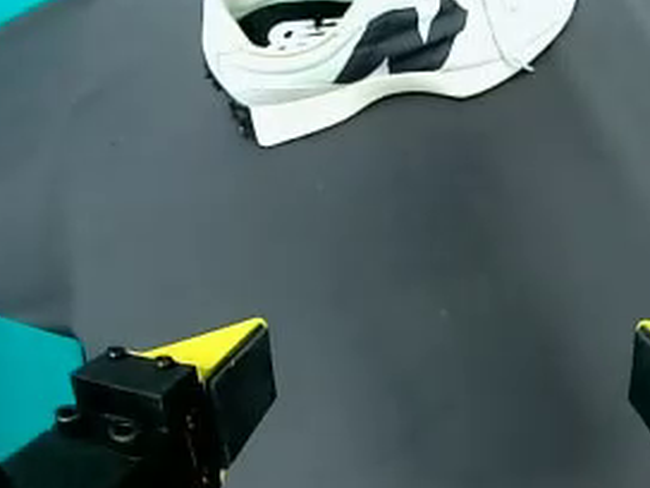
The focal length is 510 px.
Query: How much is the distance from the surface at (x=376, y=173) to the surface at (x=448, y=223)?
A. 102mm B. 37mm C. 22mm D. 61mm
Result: D.
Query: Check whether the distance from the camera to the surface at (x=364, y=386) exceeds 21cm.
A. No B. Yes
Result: B.
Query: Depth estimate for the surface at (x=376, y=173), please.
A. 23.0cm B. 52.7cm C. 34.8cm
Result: C.
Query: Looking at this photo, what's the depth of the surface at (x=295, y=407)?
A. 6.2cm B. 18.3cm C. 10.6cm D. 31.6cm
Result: D.
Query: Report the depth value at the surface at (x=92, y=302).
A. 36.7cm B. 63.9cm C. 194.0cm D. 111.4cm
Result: A.
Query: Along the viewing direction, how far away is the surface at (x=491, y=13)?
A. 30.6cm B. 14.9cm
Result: A.
